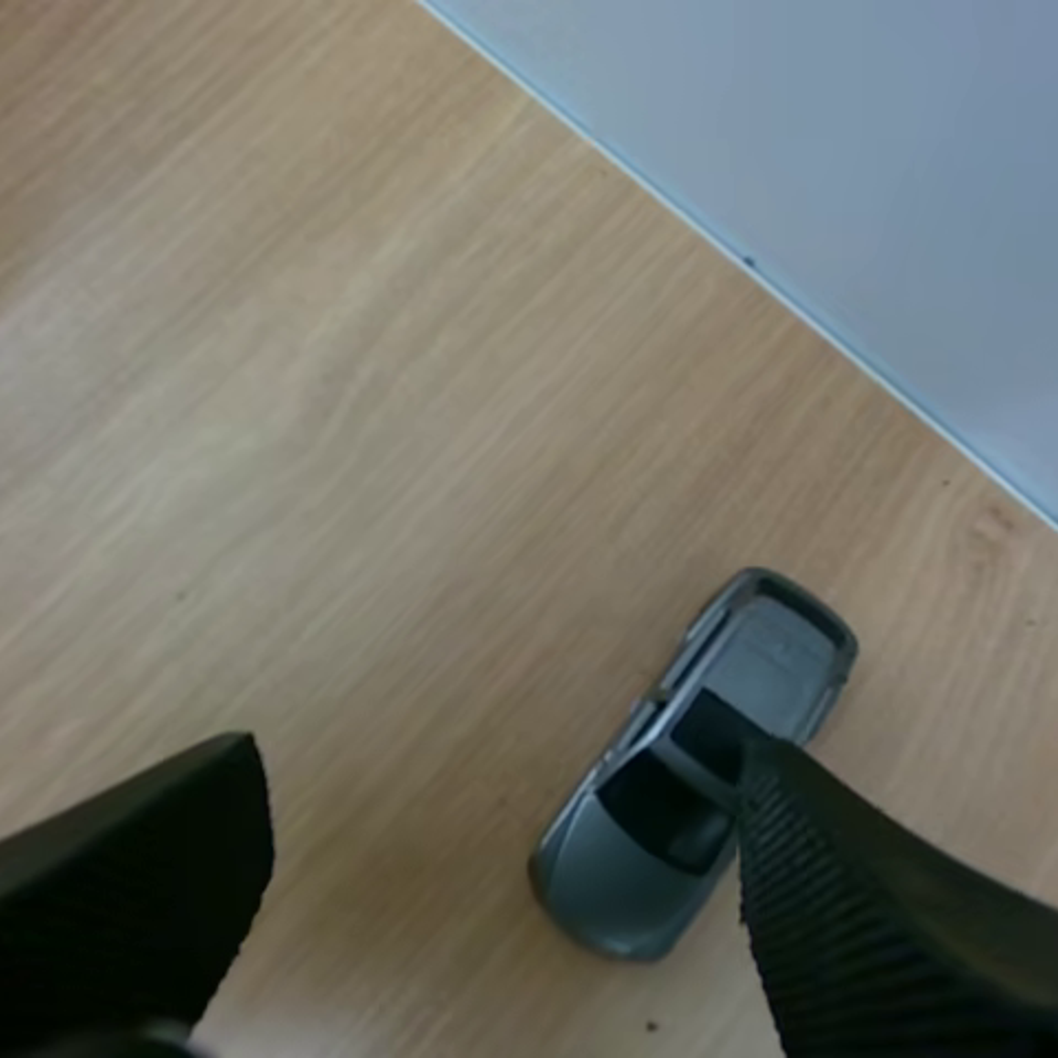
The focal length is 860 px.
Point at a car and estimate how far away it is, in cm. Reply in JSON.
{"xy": [635, 849], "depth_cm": 12.9}
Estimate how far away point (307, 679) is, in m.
0.14
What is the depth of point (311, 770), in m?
0.14
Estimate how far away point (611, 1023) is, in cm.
13.8
